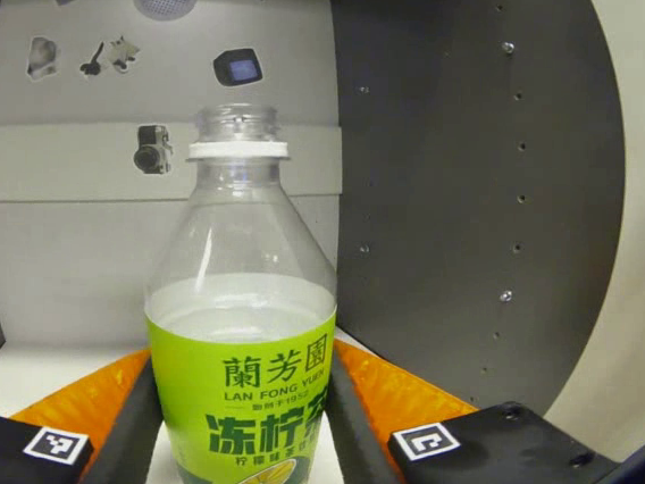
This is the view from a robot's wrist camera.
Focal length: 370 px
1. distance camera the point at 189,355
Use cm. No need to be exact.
Approx. 10 cm.
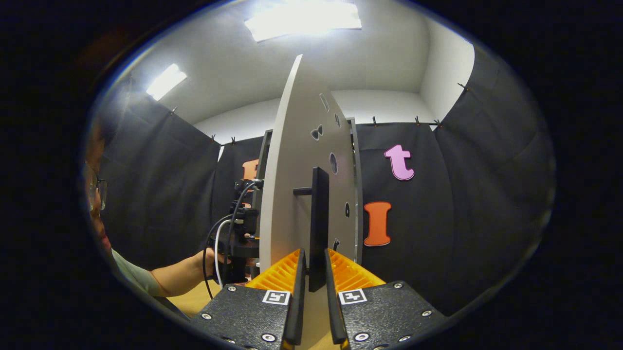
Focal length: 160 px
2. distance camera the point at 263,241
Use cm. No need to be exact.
Approx. 13 cm.
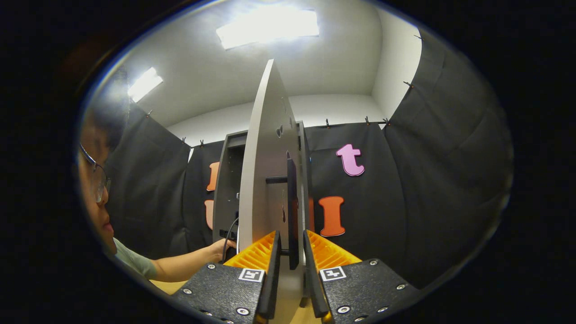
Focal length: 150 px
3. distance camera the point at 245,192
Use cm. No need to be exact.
Approx. 13 cm.
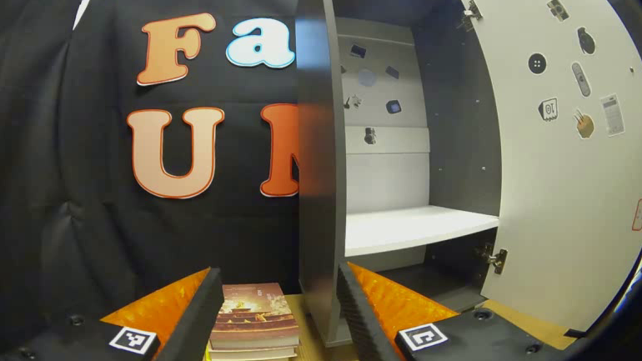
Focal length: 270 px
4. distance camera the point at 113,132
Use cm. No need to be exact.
Approx. 65 cm.
